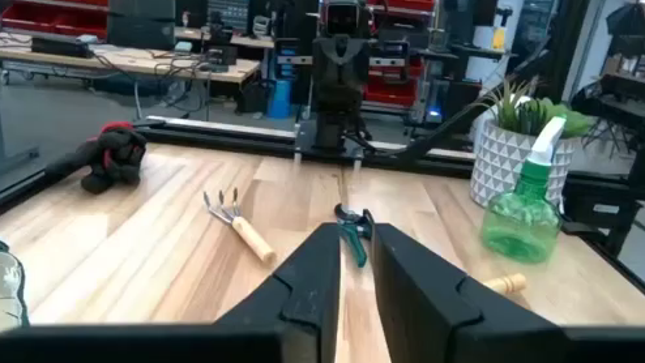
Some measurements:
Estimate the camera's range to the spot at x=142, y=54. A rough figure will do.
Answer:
Approximately 237 cm.
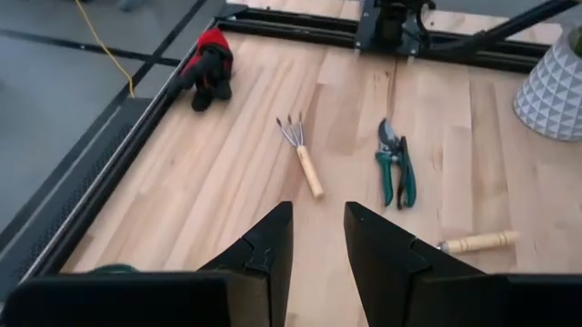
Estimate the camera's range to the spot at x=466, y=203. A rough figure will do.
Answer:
Approximately 42 cm.
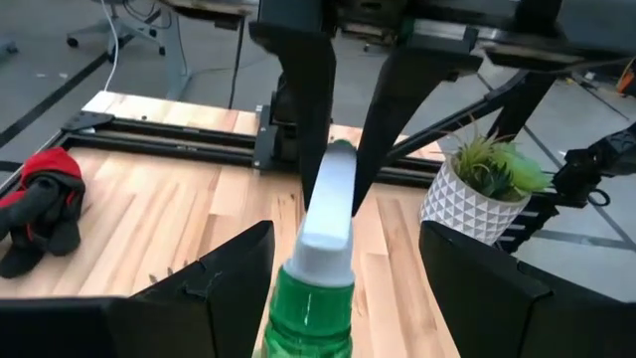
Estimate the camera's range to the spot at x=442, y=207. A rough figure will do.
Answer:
Approximately 50 cm.
